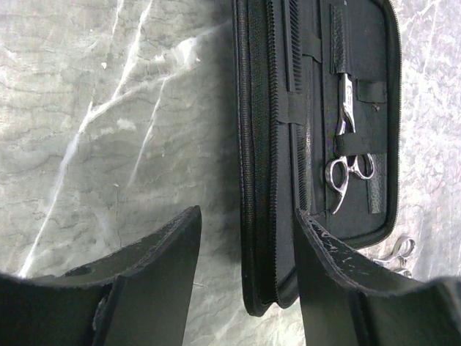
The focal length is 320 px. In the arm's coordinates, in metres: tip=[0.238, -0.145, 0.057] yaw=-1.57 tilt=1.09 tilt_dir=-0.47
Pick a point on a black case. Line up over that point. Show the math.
Black case: pixel (307, 40)
Spot straight below the gripper: (247, 215)
Offset right in the image ~ 0.075 m
Offset up in the image ~ 0.117 m
Image right, in the arm's axes = (cos(yaw), sin(yaw)) = (cos(-1.57), sin(-1.57)) = (0.001, -1.000)
Image up, in the arm's axes = (-sin(yaw), cos(yaw)) = (1.000, 0.001)
Move = offset right * image right + offset up * image up = 0.075 * (0.001, -1.000) + 0.117 * (1.000, 0.001) = (0.117, -0.075) m
New position = tip + move = (0.238, -0.145) + (0.117, -0.075) = (0.355, -0.220) m
Distance to move = sqrt(0.117**2 + (-0.075)**2) = 0.139 m
Lined up to begin with (within 0.02 m)? 0.139 >= 0.02, so no
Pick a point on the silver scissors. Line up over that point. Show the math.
Silver scissors: pixel (346, 113)
Spot straight below the gripper: (247, 215)
Offset right in the image ~ 0.122 m
Offset up in the image ~ 0.072 m
Image right, in the arm's axes = (cos(yaw), sin(yaw)) = (cos(-1.57), sin(-1.57)) = (0.001, -1.000)
Image up, in the arm's axes = (-sin(yaw), cos(yaw)) = (1.000, 0.001)
Move = offset right * image right + offset up * image up = 0.122 * (0.001, -1.000) + 0.072 * (1.000, 0.001) = (0.072, -0.122) m
New position = tip + move = (0.238, -0.145) + (0.072, -0.122) = (0.310, -0.267) m
Distance to move = sqrt(0.072**2 + (-0.122)**2) = 0.142 m
Lined up to begin with (within 0.02 m)? 0.142 >= 0.02, so no
